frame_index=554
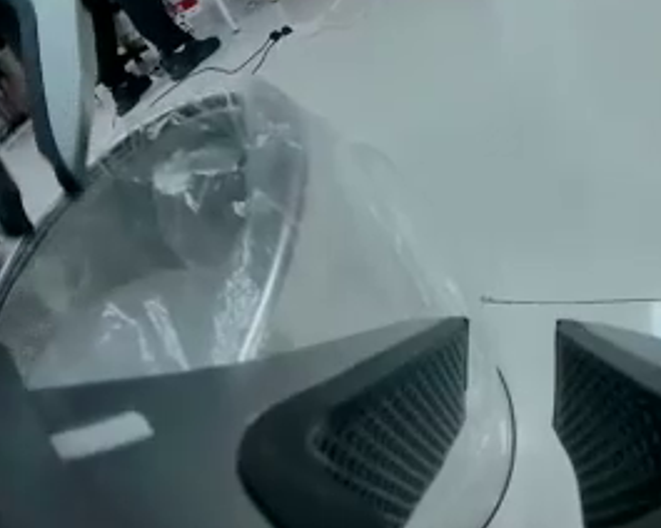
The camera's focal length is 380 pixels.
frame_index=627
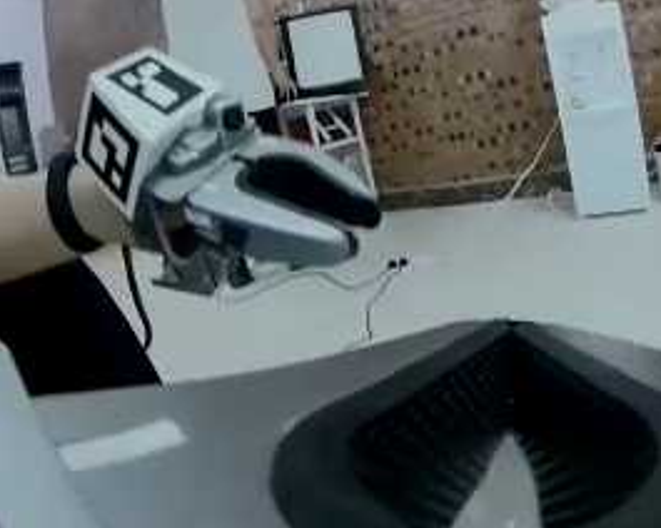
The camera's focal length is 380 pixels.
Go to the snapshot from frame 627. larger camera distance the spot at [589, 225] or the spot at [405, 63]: the spot at [405, 63]
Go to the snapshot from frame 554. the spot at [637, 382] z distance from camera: 64 millimeters
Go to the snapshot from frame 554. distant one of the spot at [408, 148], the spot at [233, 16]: the spot at [233, 16]
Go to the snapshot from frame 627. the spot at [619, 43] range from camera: 854 millimeters
